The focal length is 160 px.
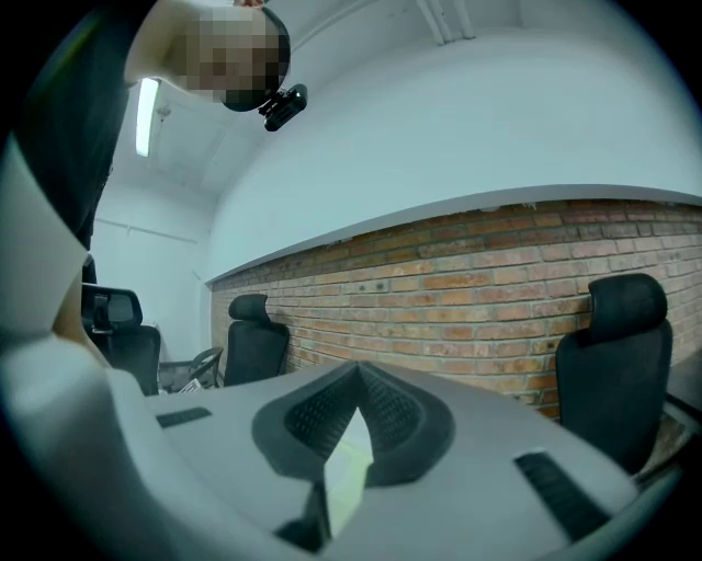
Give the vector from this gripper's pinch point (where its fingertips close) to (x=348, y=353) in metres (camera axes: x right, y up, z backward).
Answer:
(-0.017, -0.284, -0.605)

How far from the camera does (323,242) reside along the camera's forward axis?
0.784 meters

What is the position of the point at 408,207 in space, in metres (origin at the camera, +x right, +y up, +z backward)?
(0.178, 0.232, -0.497)

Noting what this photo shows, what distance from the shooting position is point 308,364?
0.841m

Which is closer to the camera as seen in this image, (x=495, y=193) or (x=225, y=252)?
(x=495, y=193)

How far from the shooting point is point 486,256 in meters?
0.466

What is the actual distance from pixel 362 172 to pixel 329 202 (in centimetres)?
19.4

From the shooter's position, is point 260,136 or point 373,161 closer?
point 373,161

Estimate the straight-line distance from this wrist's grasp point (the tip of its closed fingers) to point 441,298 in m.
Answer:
0.532

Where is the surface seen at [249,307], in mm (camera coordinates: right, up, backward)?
(-657, -178, -939)

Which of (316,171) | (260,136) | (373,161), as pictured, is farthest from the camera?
(260,136)

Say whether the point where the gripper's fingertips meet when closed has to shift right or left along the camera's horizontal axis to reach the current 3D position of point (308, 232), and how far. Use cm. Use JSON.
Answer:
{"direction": "left", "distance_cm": 20.5}

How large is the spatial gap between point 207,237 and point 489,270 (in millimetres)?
3833

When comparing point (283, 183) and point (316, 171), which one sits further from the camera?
point (283, 183)

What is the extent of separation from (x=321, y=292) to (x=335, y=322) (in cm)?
17.8

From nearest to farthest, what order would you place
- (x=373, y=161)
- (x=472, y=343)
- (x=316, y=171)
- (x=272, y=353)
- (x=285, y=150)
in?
(x=472, y=343) → (x=373, y=161) → (x=316, y=171) → (x=272, y=353) → (x=285, y=150)

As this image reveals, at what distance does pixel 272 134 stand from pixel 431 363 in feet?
8.315

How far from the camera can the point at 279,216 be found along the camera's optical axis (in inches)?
37.37

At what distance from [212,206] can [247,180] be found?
5.990 feet

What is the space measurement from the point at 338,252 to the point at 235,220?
1.500 metres

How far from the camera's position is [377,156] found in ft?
1.935

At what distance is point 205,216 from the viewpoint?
7.991 feet

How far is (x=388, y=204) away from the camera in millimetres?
538

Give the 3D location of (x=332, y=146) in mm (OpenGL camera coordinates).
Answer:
(-114, 734, -765)

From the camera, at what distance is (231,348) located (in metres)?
0.973

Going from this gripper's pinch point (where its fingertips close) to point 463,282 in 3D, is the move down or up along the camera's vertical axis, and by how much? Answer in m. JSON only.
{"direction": "up", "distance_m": 0.043}

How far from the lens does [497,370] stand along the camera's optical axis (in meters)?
0.393
